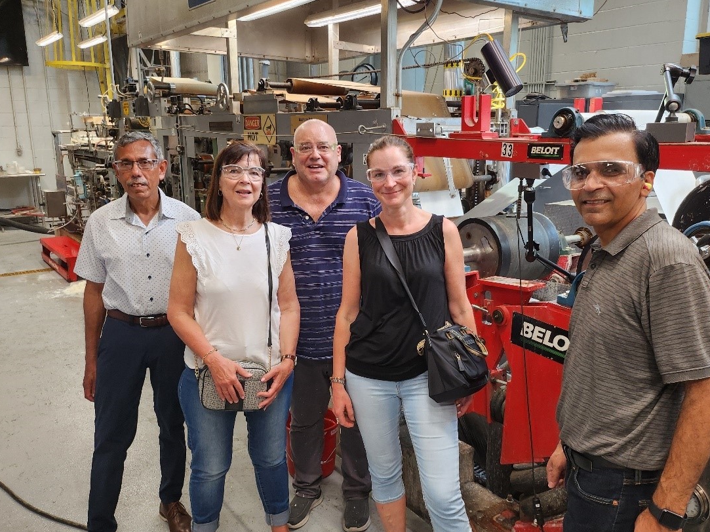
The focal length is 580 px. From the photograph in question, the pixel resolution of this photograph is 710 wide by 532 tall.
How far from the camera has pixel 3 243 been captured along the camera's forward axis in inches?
353

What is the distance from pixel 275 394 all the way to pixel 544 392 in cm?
93

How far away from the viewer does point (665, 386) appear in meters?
1.16

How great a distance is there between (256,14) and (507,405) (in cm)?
357

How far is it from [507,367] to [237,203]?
4.08ft

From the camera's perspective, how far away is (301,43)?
247 inches

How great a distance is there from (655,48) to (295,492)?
6.78m

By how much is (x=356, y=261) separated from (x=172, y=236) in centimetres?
73

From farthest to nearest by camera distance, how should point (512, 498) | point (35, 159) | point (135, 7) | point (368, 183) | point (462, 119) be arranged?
1. point (35, 159)
2. point (135, 7)
3. point (368, 183)
4. point (462, 119)
5. point (512, 498)

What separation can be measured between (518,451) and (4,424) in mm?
2944

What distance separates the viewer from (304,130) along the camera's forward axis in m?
2.17

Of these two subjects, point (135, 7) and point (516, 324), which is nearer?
point (516, 324)

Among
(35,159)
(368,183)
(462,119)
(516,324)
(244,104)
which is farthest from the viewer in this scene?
(35,159)

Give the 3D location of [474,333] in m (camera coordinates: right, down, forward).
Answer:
(0.38, 0.21, 1.80)

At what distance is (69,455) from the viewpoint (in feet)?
10.1

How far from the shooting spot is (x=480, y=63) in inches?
118

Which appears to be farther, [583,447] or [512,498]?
[512,498]

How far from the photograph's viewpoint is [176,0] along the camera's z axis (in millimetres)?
5163

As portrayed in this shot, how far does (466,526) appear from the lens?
71.6 inches

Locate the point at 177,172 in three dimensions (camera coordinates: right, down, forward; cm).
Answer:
(-158, -83, 522)

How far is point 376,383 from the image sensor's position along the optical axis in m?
1.84

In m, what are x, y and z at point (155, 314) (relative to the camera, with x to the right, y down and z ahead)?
(-0.71, 0.17, 2.09)

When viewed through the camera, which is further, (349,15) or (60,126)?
(60,126)
